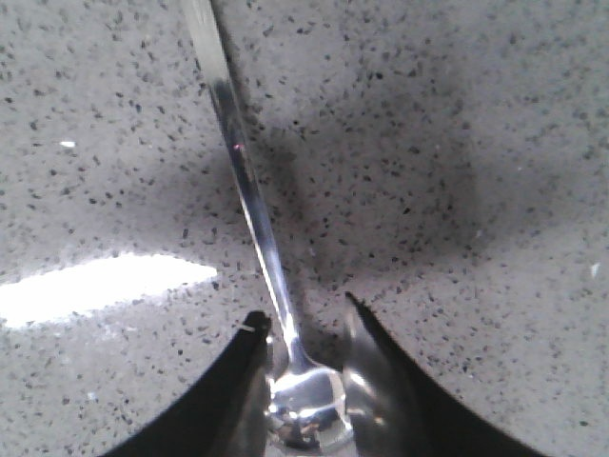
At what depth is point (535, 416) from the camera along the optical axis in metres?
0.184

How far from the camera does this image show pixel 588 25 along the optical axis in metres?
0.156

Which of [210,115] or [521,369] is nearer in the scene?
[210,115]

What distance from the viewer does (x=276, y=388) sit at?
6.73 inches

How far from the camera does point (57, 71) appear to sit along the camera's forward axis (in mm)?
145

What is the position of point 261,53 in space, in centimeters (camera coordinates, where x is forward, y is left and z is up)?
(14.9, 1.3, 5.2)

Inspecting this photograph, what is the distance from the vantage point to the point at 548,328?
17.6 centimetres

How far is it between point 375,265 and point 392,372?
0.275ft

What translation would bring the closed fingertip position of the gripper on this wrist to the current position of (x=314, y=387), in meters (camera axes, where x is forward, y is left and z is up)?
(0.056, -0.002, -0.030)

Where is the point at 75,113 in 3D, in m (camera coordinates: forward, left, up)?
(0.147, 0.070, 0.032)

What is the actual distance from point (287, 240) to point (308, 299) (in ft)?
0.075

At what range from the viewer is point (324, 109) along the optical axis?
0.503ft

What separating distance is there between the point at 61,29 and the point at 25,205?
56mm

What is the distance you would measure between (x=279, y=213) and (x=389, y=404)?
0.302 feet

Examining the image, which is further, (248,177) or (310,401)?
(310,401)

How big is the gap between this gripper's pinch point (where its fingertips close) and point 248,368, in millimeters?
34

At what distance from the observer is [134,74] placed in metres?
0.147

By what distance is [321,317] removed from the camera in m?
0.168

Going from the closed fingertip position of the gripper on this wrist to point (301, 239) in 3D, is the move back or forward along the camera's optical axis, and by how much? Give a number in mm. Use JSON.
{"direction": "forward", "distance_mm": 45}

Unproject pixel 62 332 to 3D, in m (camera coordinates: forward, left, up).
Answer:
(0.161, 0.081, -0.039)

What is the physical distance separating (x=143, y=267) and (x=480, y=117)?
0.124 meters

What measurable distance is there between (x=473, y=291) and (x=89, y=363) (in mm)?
138

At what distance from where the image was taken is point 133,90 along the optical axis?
14.7cm

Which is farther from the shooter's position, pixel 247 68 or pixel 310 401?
pixel 310 401

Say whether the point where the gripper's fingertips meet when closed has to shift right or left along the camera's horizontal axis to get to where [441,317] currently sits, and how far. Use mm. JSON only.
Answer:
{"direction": "right", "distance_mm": 48}
